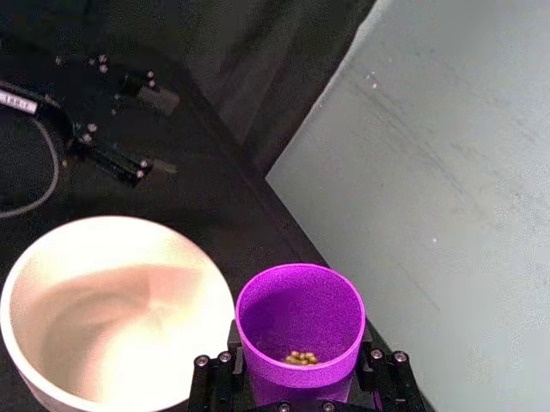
### How far does the camera sit from pixel (378,21)? Use cm. No need to be exact. Just the number.
73

### How far is pixel (210,342) from me, looking through this camera? Use cm. No need to be exact. Just the number.
24

### Measure how far pixel (210,342) and pixel (378,21) are from each other. Use cm. No need to be exact. Just the number.
75

### the depth at pixel (18,66)? Use cm. No need to be exact. Just the number.
23

### What depth does the camera see pixel (438,330) at? Use cm. No need to be exact. Just the number.
67

### Estimate the camera's range to pixel (480,317). Use cm. No need to be exact. Just the number.
62

